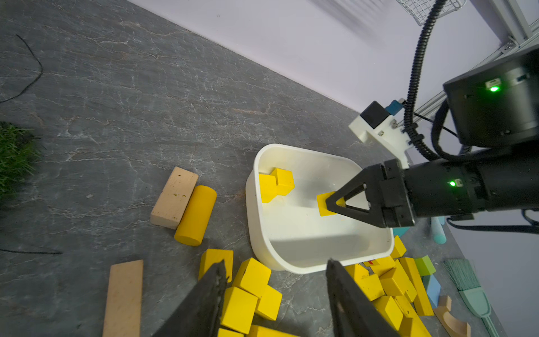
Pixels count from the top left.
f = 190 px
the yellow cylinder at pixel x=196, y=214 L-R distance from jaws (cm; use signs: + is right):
-8.6
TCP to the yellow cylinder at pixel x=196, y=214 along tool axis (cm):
10.6
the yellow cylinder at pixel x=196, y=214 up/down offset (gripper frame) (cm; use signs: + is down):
5.6
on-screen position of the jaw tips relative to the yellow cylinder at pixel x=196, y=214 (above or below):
below
